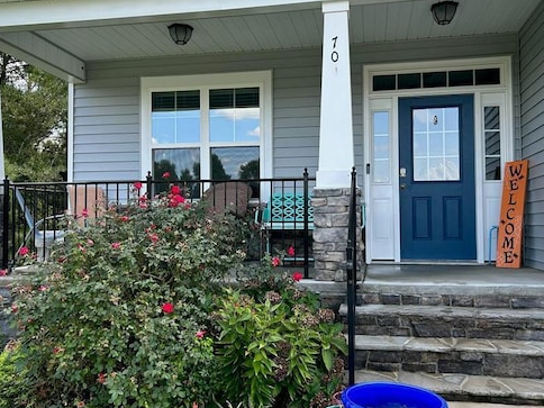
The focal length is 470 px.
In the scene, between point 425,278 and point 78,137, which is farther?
point 78,137

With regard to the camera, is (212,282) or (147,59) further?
(147,59)

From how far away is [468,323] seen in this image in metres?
3.32

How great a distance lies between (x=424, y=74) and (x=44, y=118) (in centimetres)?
1093

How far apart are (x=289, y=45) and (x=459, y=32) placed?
1840mm

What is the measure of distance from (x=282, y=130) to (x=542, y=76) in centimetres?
267

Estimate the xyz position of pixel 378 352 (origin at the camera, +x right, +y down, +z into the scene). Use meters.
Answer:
(0.70, 0.98, 3.16)

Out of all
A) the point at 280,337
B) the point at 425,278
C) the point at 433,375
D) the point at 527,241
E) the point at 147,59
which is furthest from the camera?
the point at 147,59

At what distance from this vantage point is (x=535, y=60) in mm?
4615

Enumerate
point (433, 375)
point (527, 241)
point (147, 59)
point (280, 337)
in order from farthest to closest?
point (147, 59) > point (527, 241) > point (433, 375) > point (280, 337)

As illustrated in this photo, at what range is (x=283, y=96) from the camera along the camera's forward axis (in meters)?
5.61

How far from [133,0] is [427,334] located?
3706 millimetres

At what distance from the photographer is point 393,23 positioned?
485 cm

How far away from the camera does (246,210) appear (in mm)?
4876

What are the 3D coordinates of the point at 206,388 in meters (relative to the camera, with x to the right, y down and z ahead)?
(-0.38, 1.06, 2.73)

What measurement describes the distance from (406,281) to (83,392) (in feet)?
8.11

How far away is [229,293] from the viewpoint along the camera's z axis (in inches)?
118

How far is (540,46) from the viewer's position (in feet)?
14.7

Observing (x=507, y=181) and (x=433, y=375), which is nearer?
(x=433, y=375)

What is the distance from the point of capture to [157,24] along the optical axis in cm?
486

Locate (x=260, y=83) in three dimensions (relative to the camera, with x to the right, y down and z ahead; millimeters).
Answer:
(-141, -1433, 5657)

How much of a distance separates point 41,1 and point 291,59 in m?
2.67

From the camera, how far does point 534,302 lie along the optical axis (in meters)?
3.46
